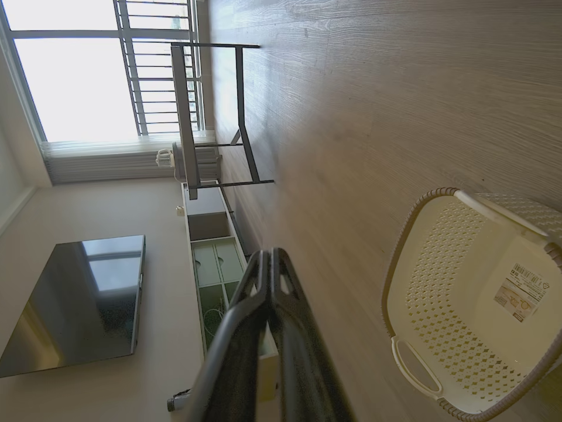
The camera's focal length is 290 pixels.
**The spot at pixel 277,95 farther than the spot at pixel 479,152 by, in meters? A rough figure will do.**
I'd say 0.9m.

**The spot at pixel 137,99 farther than the spot at pixel 143,215 by, in meters? A rough figure will do.**
I'd say 0.5m.

**How far off is the spot at pixel 165,103 from whoever took this picture, in meters? A rough figure will do.**
Looks like 3.5m.

**How much distance separates the camera from the spot at pixel 36,170, in meters? A rough figure will do.**
3.1m.

